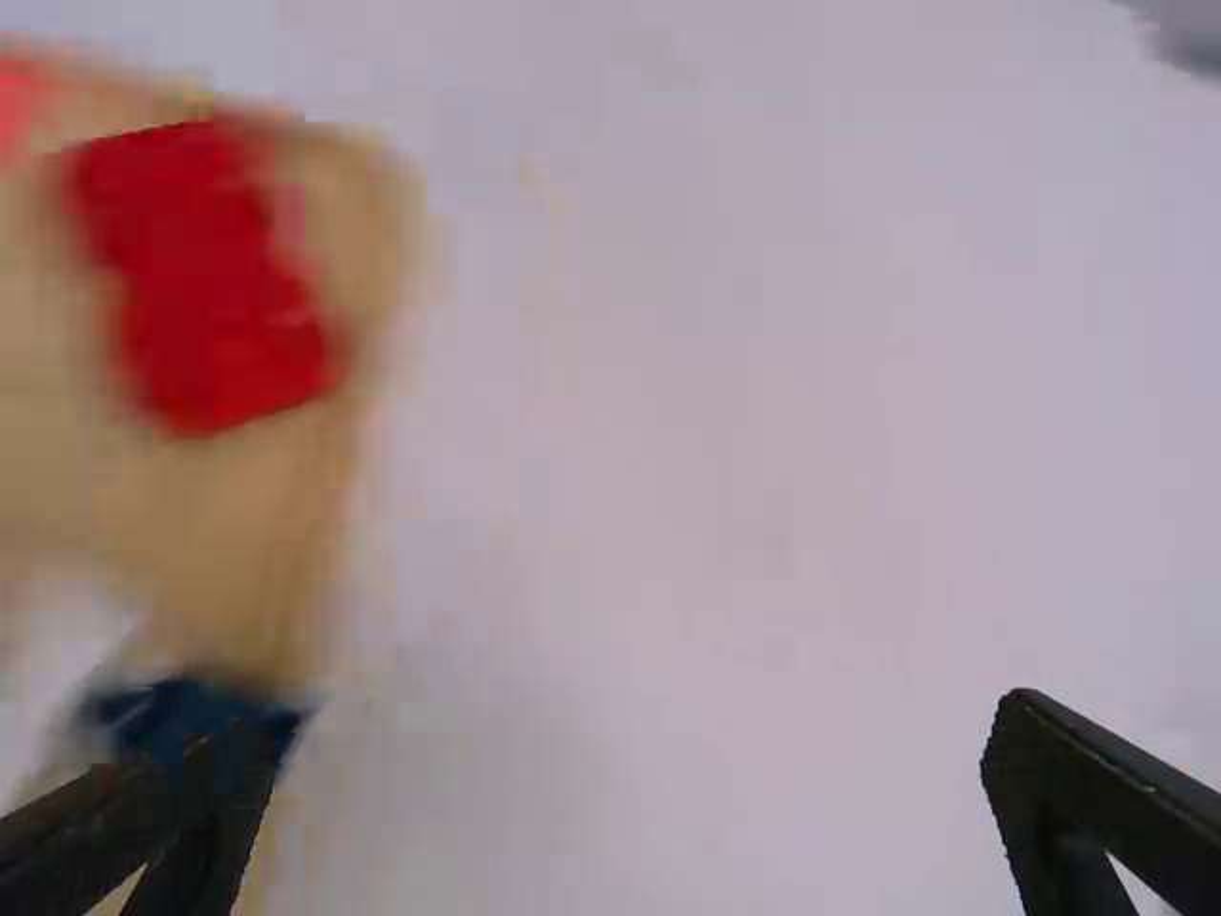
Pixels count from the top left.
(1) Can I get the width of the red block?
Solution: 2 inches
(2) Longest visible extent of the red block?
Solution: 4 inches
